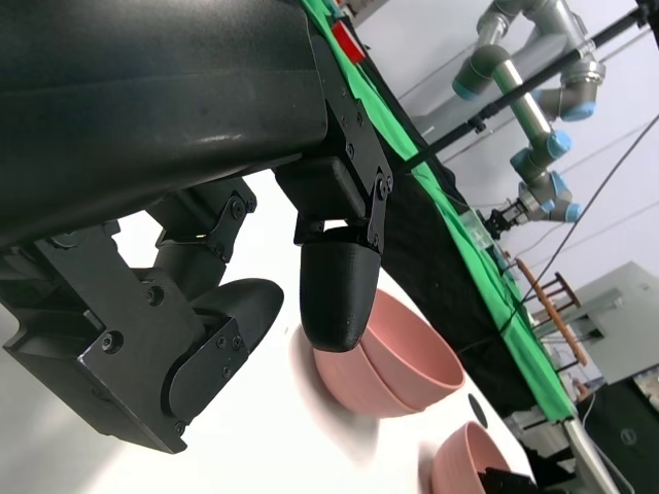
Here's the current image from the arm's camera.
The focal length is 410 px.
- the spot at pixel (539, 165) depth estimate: 1325 mm
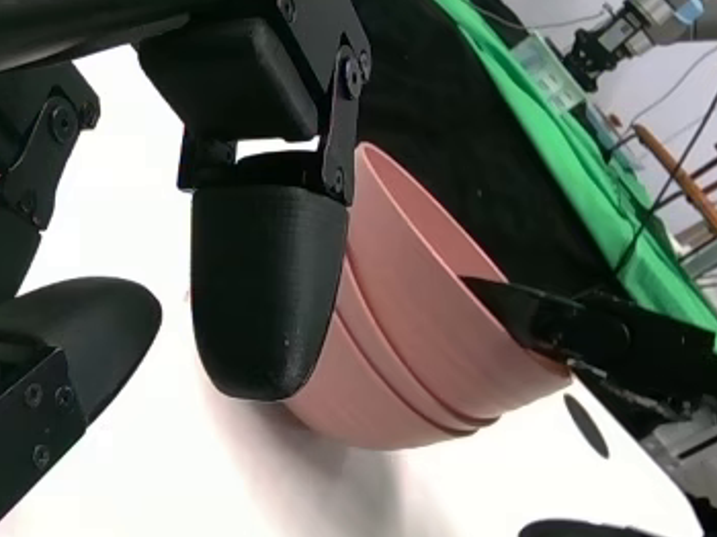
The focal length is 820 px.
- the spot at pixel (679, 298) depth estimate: 1156 mm
